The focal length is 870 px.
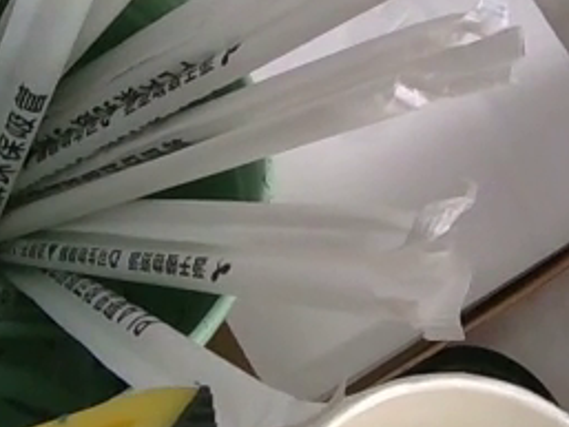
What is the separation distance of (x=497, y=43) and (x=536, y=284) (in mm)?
192

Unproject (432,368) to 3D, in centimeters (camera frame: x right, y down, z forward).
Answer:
(5.0, 5.2, 29.6)

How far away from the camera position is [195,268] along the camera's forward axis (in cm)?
16.2

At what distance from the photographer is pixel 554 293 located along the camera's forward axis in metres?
0.373

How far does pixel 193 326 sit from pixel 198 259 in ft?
0.056

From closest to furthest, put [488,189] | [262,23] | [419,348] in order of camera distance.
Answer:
[262,23], [419,348], [488,189]

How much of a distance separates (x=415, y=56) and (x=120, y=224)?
8.0 centimetres

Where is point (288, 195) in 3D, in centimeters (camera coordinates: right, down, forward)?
(0.2, -0.6, 29.9)

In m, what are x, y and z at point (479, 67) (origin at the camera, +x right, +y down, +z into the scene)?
(0.030, -0.022, 0.130)

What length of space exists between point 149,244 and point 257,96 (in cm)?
3.9

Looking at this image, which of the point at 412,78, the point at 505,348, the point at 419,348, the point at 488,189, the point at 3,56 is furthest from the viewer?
the point at 505,348

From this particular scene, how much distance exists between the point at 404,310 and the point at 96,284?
9.1 centimetres

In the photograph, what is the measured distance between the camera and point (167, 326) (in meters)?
0.168

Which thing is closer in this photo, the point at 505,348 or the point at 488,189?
the point at 488,189

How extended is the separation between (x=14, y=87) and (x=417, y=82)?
0.089 meters

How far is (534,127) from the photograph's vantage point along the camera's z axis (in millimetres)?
343

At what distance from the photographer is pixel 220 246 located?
0.518 ft

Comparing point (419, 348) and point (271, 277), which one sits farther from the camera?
point (419, 348)

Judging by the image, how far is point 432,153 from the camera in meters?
0.323

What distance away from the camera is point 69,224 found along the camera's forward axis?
0.202 meters

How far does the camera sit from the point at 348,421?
0.520 ft

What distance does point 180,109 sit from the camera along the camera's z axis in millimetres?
171

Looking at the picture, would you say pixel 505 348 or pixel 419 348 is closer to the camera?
pixel 419 348
